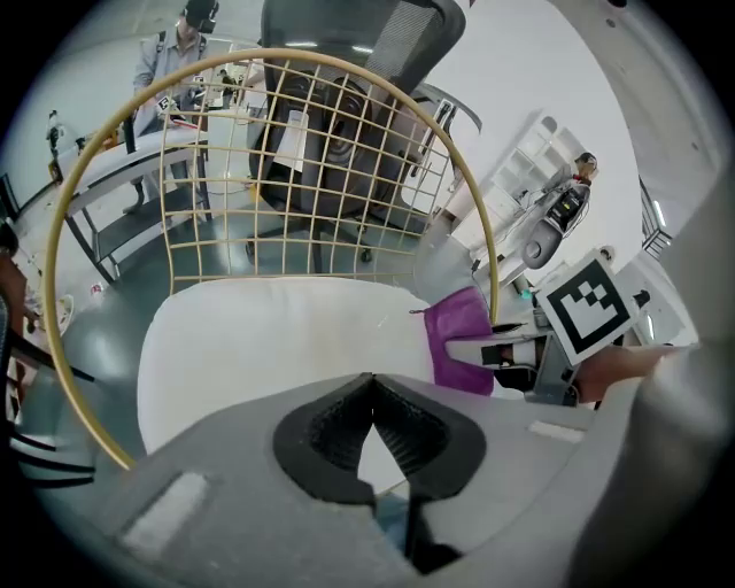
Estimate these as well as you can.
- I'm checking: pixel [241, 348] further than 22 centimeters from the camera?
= No
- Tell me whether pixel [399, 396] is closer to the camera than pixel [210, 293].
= Yes
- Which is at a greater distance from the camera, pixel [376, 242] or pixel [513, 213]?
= pixel [513, 213]
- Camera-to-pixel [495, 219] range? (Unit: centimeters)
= 151.9
